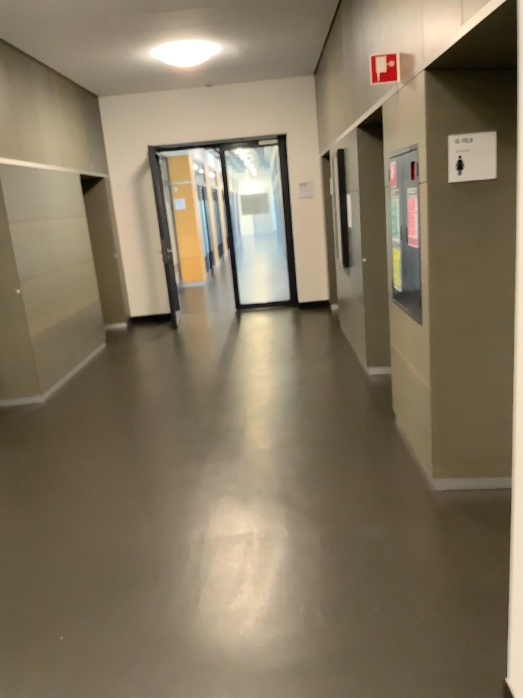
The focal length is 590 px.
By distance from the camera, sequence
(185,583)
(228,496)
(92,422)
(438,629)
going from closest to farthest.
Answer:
(438,629) → (185,583) → (228,496) → (92,422)

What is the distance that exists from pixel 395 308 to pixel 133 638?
7.72 ft

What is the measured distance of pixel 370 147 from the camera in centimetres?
466

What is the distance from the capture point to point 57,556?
9.30 ft

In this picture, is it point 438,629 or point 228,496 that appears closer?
point 438,629

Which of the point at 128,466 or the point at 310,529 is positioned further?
the point at 128,466

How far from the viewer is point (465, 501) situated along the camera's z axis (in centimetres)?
300

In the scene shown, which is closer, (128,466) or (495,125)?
(495,125)

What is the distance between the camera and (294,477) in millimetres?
3416

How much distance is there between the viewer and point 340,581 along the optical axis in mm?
2465

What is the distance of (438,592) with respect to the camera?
2.34m

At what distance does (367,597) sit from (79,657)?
1.12 meters

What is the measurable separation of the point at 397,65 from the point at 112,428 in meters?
3.11

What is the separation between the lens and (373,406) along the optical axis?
4.45 metres

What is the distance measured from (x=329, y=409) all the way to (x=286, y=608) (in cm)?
223

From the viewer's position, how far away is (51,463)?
12.8ft

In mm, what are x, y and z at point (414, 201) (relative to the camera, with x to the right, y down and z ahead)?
(829, -752, 3172)

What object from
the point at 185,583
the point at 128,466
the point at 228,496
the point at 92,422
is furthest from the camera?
the point at 92,422

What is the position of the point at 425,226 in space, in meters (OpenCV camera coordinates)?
(0.79, -0.55, 2.82)

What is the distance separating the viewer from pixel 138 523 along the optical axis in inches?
120

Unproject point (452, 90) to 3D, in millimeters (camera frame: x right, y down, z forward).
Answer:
(870, -1138, 2666)

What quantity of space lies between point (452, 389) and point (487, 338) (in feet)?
1.02

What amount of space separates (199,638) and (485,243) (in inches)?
84.0
